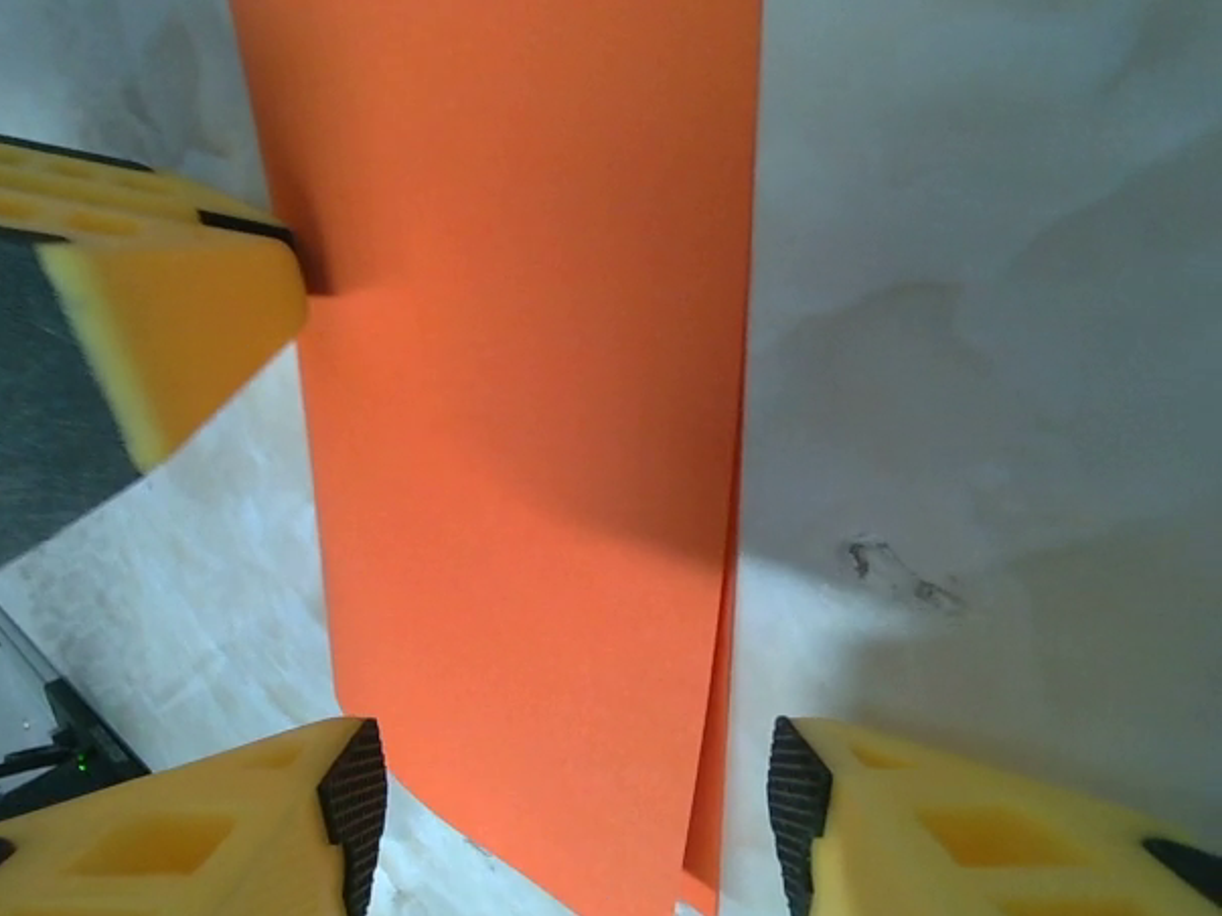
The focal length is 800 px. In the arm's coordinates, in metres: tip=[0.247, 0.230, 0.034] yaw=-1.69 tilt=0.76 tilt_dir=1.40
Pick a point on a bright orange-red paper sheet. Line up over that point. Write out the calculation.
Bright orange-red paper sheet: pixel (507, 142)
Where the gripper would land: (697, 661)
Offset right in the picture ≈ -0.033 m
Offset up in the picture ≈ 0.066 m
Picture right, in the arm's axes = (cos(yaw), sin(yaw)) = (cos(-1.69), sin(-1.69)) = (-0.119, -0.993)
Picture up, in the arm's axes = (-sin(yaw), cos(yaw)) = (0.993, -0.119)
Move = offset right × picture right + offset up × picture up = -0.033 × (-0.119, -0.993) + 0.066 × (0.993, -0.119) = (0.069, 0.025) m
New position = tip + move = (0.247, 0.230) + (0.069, 0.025) = (0.316, 0.255) m
Length of the move = √(0.069² + 0.025²) = 0.073 m
Lined up before moving (within 0.02 m)? 0.073 ≥ 0.02, so no
